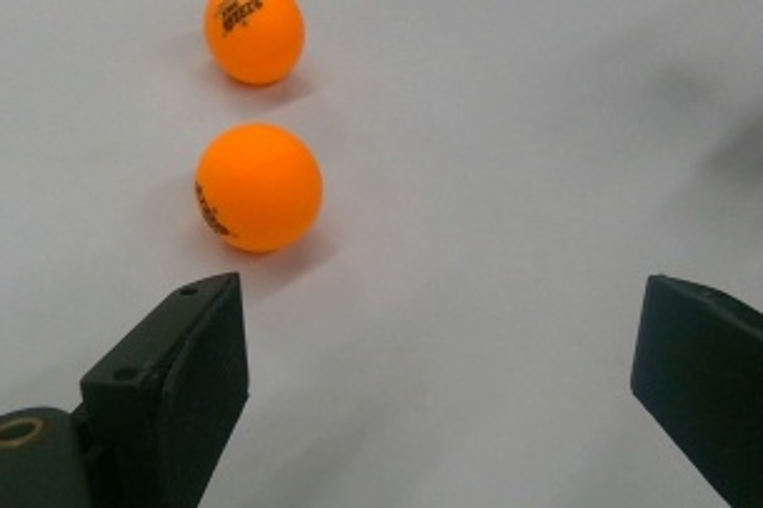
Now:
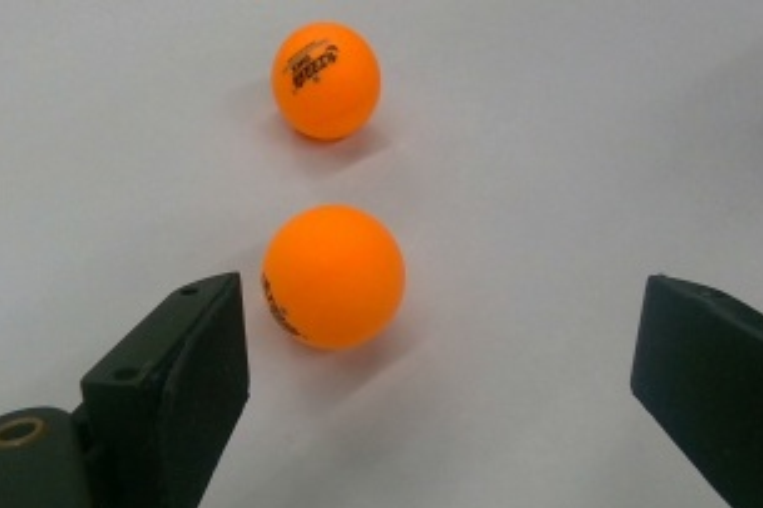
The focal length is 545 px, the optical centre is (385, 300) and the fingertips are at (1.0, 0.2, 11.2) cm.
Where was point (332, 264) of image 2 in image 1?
[257, 170]
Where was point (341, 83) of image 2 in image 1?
[268, 28]
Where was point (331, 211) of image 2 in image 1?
[258, 128]
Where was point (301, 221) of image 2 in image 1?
[231, 135]
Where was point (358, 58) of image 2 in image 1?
[283, 6]
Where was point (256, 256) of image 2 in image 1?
[191, 169]
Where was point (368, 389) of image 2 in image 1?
[294, 290]
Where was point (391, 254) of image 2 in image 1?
[310, 165]
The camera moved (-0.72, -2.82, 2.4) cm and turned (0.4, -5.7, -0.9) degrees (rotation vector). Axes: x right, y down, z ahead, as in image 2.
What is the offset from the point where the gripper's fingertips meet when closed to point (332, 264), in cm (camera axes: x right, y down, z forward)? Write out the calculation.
In image 1: (257, 170)
Lens distortion: small
With the camera's turn undone = (257, 170) rotated by (-0.4, 5.7, 0.9) degrees = (315, 175)
Shift in y = 175 − 264 = -89 px
Pixels from centre = 175 − 300 = -125 px
Depth = (focal length × move down − pixels from centre × move ahead) ÷ shift = (545 × (-2.82) − (-125) × 2.4) ÷ (-89) = (-1536.9 − (-300)) ÷ (-89) = -1236.9 ÷ (-89) = 13.9 cm
Right of the camera = (x − centre x) × depth ÷ focal length = (332 − 385) × 13.9 ÷ 545 = -1.4 cm
Down from the camera = (y − centre y) × depth ÷ focal length = (264 − 300) × 13.9 ÷ 545 = -0.9 cm
Offset = (right, down, depth) − fingertips = (-1.4, -0.9, 13.9) − (1.0, 0.2, 11.2) = (-2.4, -1.1, 2.7) cm
Is that point where the fingertips would close? no
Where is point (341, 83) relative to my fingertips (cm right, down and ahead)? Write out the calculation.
In image 1: (268, 28)
Lens distortion: small
With the camera's turn undone = (268, 28) rotated by (-0.4, 5.7, 0.9) degrees = (328, 36)
Shift in y = 36 − 83 = -47 px
Pixels from centre = 36 − 300 = -264 px
Depth = (focal length × move down − pixels from centre × move ahead) ÷ shift = (545 × (-2.82) − (-264) × 2.4) ÷ (-47) = (-1536.9 − (-633.6)) ÷ (-47) = -903.3 ÷ (-47) = 19.2 cm
Right of the camera = (x − centre x) × depth ÷ focal length = (341 − 385) × 19.2 ÷ 545 = -1.6 cm
Down from the camera = (y − centre y) × depth ÷ focal length = (83 − 300) × 19.2 ÷ 545 = -7.6 cm
Offset = (right, down, depth) − fingertips = (-1.6, -7.6, 19.2) − (1.0, 0.2, 11.2) = (-2.6, -7.8, 8.0) cm
Is that point where the fingertips would close? no
